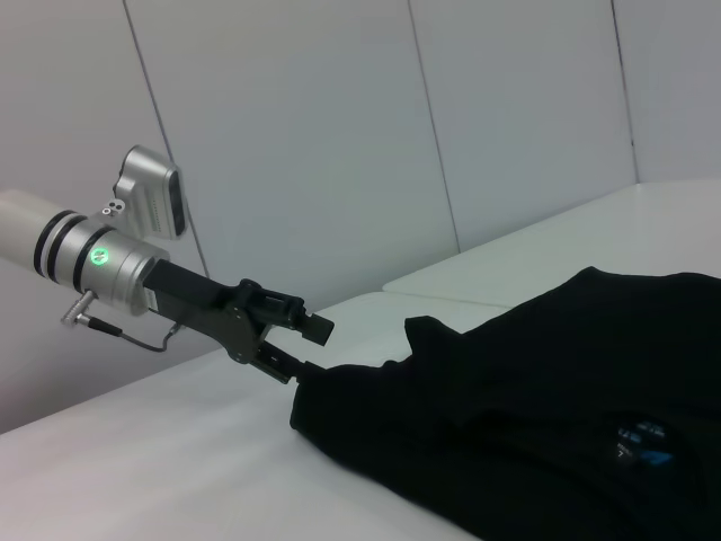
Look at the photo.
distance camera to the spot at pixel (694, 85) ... 108.2 centimeters
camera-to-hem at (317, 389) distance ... 54.0 centimeters
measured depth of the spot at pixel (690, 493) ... 34.3 centimeters
